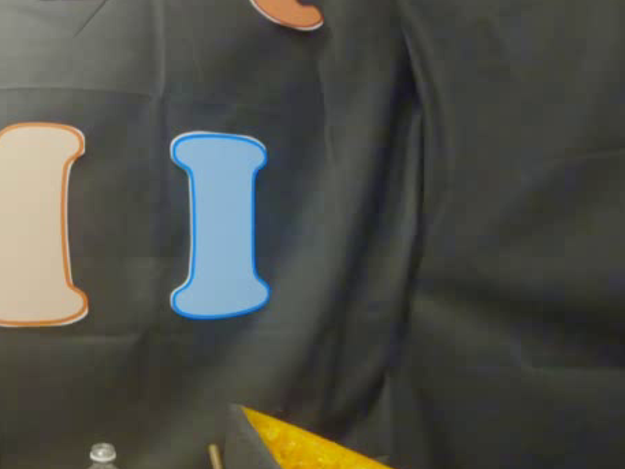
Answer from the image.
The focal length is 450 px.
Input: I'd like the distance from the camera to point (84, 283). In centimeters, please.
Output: 52 centimeters
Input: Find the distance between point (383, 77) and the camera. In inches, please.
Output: 37 inches
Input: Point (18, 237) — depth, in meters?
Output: 0.47 meters
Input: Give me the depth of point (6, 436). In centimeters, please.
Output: 43 centimeters
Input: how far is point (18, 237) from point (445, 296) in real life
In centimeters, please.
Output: 82 centimeters
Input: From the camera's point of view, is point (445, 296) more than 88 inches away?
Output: no
